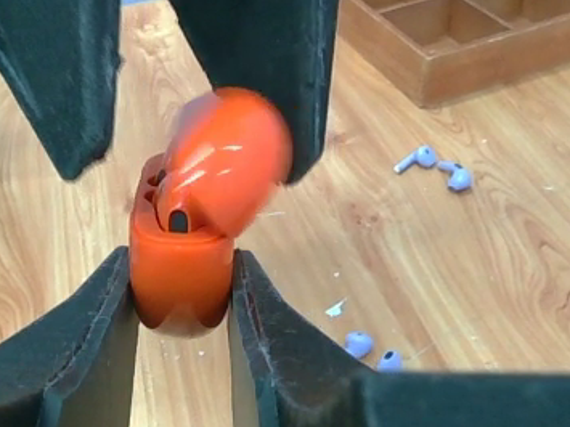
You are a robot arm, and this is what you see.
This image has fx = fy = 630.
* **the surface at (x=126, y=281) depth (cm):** 12.1
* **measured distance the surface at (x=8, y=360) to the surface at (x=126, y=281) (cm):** 4.1
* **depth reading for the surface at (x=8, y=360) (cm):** 8.1
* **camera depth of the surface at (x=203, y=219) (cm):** 11.2
